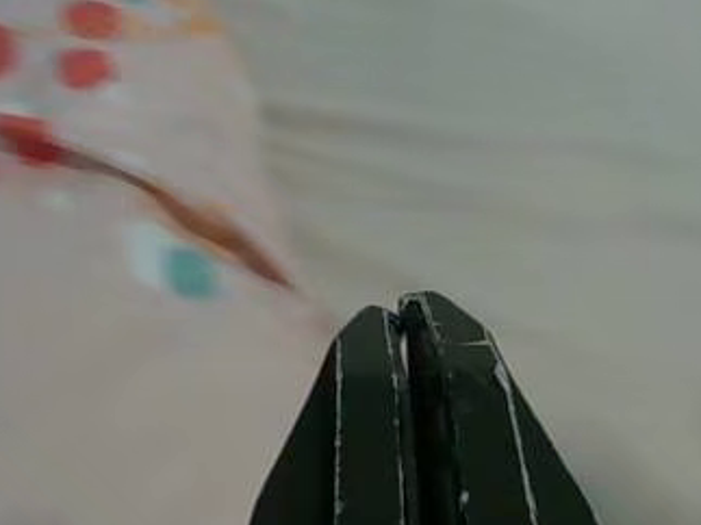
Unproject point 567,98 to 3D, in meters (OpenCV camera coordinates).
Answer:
(0.135, -0.104, 0.549)

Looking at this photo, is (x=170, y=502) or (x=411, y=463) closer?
(x=411, y=463)

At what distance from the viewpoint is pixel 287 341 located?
0.332 metres

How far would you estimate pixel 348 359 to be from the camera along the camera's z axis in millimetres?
88

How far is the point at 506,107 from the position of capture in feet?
1.770

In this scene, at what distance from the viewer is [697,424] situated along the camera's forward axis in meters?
0.412

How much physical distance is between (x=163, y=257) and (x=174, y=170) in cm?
5.0

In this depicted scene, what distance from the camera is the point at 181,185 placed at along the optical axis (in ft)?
1.183

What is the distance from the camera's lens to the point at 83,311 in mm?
301

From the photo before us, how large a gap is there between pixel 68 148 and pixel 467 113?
0.264 metres

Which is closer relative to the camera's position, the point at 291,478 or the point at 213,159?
the point at 291,478

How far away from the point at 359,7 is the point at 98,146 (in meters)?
0.289

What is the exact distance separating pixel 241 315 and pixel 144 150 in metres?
0.088

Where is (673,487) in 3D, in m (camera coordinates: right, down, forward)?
(0.142, 0.099, 0.392)

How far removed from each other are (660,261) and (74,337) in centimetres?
31.6

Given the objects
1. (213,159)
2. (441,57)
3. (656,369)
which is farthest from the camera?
(441,57)

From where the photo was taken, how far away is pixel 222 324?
320 millimetres

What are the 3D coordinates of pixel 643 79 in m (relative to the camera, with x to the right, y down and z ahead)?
(0.189, -0.120, 0.566)

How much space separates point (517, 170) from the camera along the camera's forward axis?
507 millimetres

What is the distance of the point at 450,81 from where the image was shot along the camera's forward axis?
1.804 feet

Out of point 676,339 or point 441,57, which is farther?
point 441,57

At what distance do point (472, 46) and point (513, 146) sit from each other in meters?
0.093

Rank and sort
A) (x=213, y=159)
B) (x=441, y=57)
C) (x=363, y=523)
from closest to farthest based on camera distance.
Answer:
1. (x=363, y=523)
2. (x=213, y=159)
3. (x=441, y=57)
